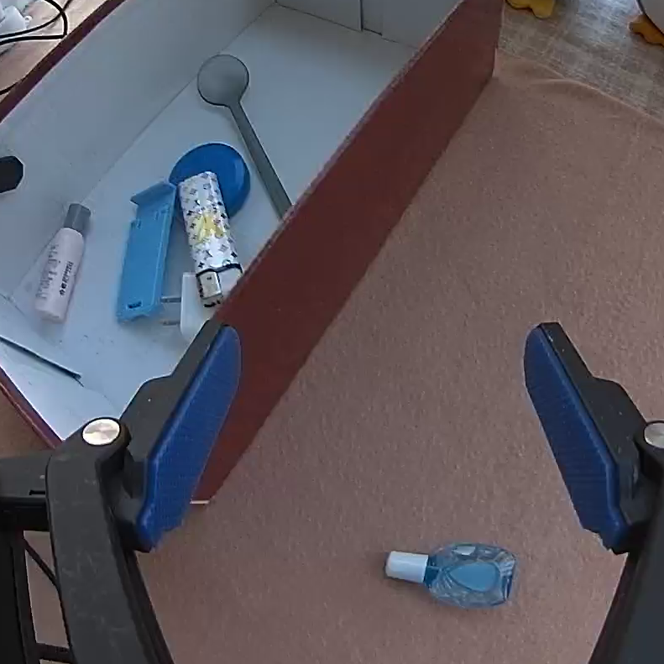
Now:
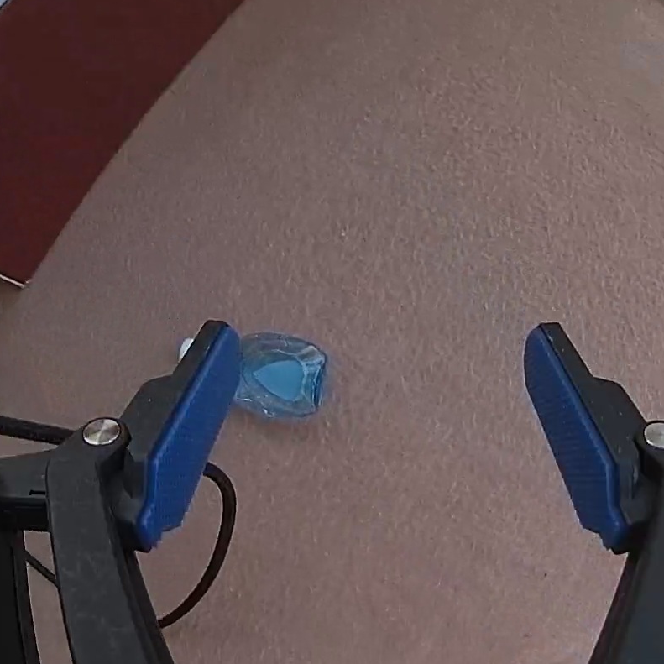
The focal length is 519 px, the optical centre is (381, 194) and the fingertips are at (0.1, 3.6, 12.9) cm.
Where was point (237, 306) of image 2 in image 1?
[430, 521]
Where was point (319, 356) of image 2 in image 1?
[510, 559]
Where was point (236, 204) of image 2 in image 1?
[420, 432]
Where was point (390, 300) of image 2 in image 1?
[559, 504]
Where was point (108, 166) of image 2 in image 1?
[286, 393]
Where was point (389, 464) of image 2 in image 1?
[556, 627]
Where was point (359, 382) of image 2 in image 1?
[535, 570]
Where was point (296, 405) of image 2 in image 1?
[487, 595]
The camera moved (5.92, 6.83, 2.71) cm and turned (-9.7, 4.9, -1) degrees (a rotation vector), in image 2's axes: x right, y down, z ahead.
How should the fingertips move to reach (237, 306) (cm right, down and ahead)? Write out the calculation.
Match in image 1: (430, 521)
Lens distortion: too large to triangulate
Estimated depth ≈ 19.8 cm
Right of the camera ≈ -5.7 cm
Down from the camera ≈ 4.5 cm
Offset = (right, down, depth) - fingertips = (-5.7, 4.5, 19.8) - (0.1, 3.6, 12.9) = (-5.8, 0.9, 6.9) cm
Would the fingertips close on that exact spot? no
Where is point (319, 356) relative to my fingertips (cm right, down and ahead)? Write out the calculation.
Match in image 1: (510, 559)
Lens distortion: too large to triangulate
Estimated depth ≈ 18.1 cm
Right of the camera ≈ -2.2 cm
Down from the camera ≈ 5.9 cm
Offset = (right, down, depth) - fingertips = (-2.2, 5.9, 18.1) - (0.1, 3.6, 12.9) = (-2.3, 2.3, 5.2) cm
Would the fingertips close on that exact spot? no
